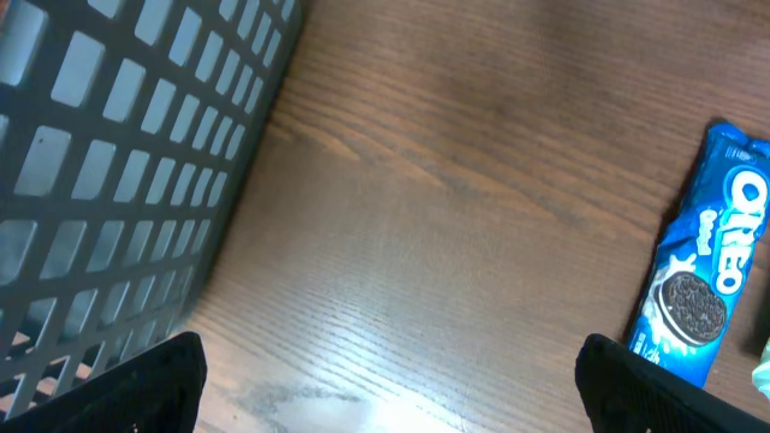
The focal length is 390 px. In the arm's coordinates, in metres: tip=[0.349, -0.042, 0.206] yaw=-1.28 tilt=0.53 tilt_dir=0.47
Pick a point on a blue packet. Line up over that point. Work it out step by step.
Blue packet: pixel (702, 265)
Going straight down, the gripper lands at: (414, 276)
Error right in the picture ≈ 0.195 m
Error up in the picture ≈ 0.013 m
Picture right, in the arm's axes = (cos(yaw), sin(yaw)) = (cos(-1.28), sin(-1.28)) = (0.287, -0.958)
Picture up, in the arm's axes = (-sin(yaw), cos(yaw)) = (0.958, 0.287)
Move = error right · picture right + error up · picture up = 0.195 · (0.287, -0.958) + 0.013 · (0.958, 0.287) = (0.068, -0.183) m
Goal = tip + move = (0.349, -0.042) + (0.068, -0.183) = (0.417, -0.225) m
Length of the move = √(0.068² + (-0.183)²) = 0.195 m
Lined up before moving (within 0.02 m)? 0.195 ≥ 0.02, so no
